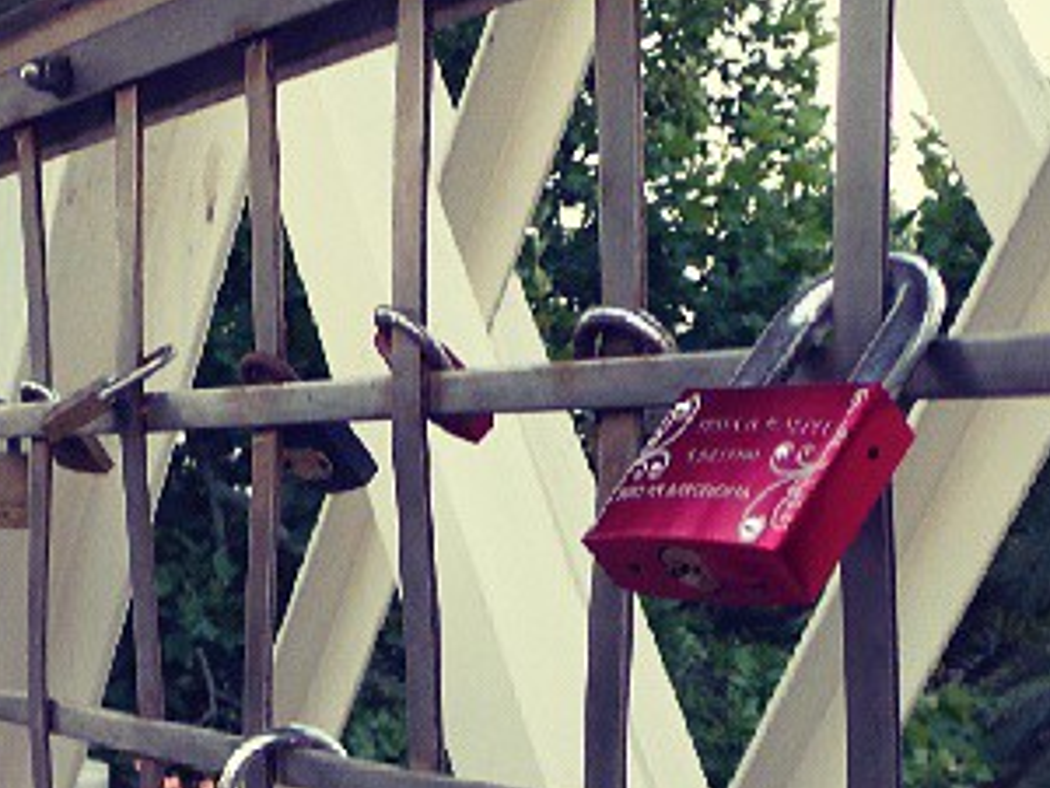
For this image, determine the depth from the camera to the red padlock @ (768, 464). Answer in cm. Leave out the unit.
46.8
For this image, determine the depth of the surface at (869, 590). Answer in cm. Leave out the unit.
50.2
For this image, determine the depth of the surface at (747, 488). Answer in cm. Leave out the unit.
46.7
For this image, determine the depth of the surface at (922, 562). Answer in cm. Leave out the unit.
125.3
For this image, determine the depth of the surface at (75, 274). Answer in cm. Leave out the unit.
86.5
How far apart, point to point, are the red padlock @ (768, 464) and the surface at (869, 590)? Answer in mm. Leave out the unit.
48
